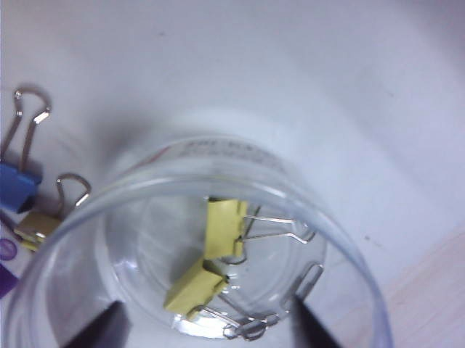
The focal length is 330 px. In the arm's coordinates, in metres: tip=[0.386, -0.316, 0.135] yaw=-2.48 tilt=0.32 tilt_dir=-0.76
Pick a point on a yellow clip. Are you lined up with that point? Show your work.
Yellow clip: pixel (227, 213)
Spot straight below the gripper: (221, 247)
Error right in the picture ≈ 0.002 m
Error up in the picture ≈ 0.015 m
Picture right, in the arm's axes = (cos(yaw), sin(yaw)) = (cos(-2.48), sin(-2.48)) = (-0.789, -0.614)
Picture up, in the arm's axes = (-sin(yaw), cos(yaw)) = (0.614, -0.789)
Move = error right × picture right + error up × picture up = 0.002 × (-0.789, -0.614) + 0.015 × (0.614, -0.789) = (0.008, -0.013) m
Goal = tip + move = (0.386, -0.316) + (0.008, -0.013) = (0.394, -0.329) m
Length of the move = √(0.008² + (-0.013)²) = 0.015 m
Lined up (within 0.02 m)? 0.015 < 0.02, so yes
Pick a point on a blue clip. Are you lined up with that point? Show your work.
Blue clip: pixel (18, 183)
Spot straight below the gripper: (221, 247)
Error right in the picture ≈ -0.081 m
Error up in the picture ≈ 0.025 m
Picture right, in the arm's axes = (cos(yaw), sin(yaw)) = (cos(-2.48), sin(-2.48)) = (-0.789, -0.614)
Picture up, in the arm's axes = (-sin(yaw), cos(yaw)) = (0.614, -0.789)
Move = error right × picture right + error up × picture up = -0.081 × (-0.789, -0.614) + 0.025 × (0.614, -0.789) = (0.079, 0.030) m
Goal = tip + move = (0.386, -0.316) + (0.079, 0.030) = (0.465, -0.286) m
Length of the move = √(0.079² + 0.030²) = 0.085 m
Lined up (within 0.02 m)? 0.085 ≥ 0.02, so no
